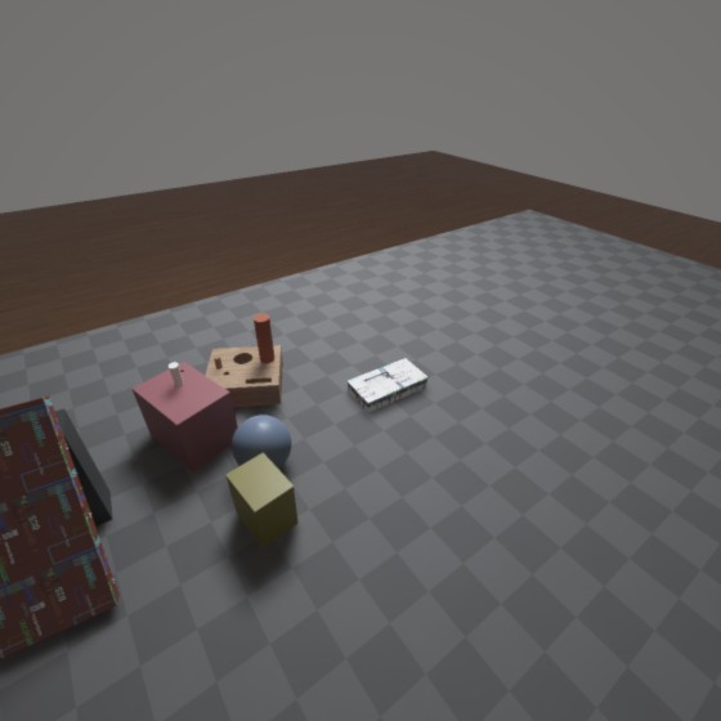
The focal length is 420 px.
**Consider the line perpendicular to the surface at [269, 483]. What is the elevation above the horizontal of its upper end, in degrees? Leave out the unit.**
90

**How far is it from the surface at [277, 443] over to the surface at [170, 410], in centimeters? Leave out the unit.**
12.4

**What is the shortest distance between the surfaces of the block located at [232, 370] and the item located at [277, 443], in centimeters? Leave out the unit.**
7.0

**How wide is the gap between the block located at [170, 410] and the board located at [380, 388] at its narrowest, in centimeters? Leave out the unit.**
16.2

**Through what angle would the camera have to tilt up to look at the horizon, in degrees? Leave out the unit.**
37

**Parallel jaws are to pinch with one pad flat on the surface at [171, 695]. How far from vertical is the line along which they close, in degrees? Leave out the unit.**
0

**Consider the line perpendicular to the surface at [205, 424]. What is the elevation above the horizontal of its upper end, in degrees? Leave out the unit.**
0

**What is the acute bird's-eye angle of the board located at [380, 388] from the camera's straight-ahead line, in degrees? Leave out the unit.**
57

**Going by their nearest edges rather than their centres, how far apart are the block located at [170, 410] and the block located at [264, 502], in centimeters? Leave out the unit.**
8.1

